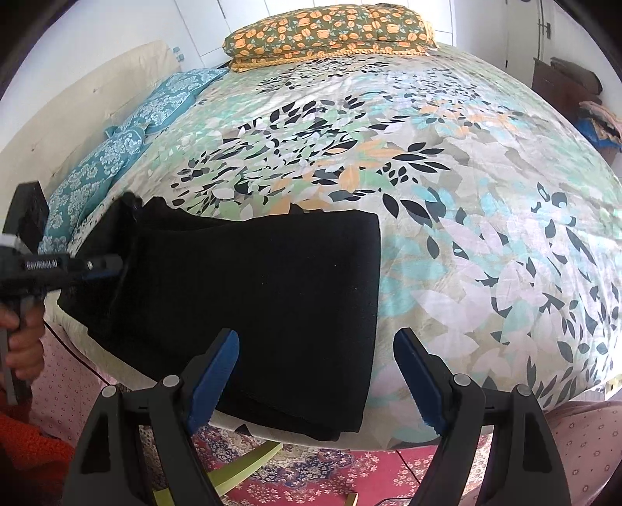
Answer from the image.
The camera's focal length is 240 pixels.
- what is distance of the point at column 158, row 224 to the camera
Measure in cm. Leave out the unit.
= 26.0
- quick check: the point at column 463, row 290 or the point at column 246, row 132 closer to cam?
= point at column 463, row 290
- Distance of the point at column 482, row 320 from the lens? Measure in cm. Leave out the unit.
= 15.0
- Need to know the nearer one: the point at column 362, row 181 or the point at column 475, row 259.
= point at column 475, row 259
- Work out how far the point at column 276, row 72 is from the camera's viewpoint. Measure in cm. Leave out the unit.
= 70.8
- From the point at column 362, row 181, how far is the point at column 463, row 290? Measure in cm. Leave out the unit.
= 16.9
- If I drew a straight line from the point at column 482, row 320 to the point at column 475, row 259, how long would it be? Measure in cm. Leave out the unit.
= 5.8
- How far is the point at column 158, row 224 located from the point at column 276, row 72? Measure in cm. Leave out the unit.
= 85.2
